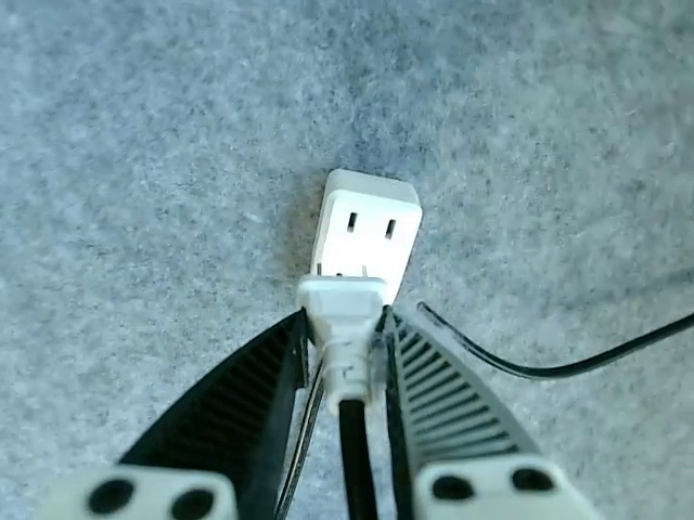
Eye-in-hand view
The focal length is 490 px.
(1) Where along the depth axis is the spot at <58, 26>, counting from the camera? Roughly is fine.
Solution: Maybe 0.14 meters.
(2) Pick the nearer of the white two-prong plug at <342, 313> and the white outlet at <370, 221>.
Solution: That would be the white two-prong plug.
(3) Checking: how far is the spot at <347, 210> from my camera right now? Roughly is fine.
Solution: The spot at <347, 210> sits about 0.15 meters away.
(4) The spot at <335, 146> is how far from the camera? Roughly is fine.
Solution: The depth is 0.16 meters.
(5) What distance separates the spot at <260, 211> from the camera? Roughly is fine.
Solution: The spot at <260, 211> sits about 0.17 meters away.
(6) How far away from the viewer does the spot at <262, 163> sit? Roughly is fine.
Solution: Around 0.16 meters.
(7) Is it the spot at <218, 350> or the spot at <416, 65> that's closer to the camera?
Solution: The spot at <416, 65> is closest.
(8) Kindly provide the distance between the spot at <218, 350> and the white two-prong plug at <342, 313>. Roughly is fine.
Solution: Approximately 0.08 meters.
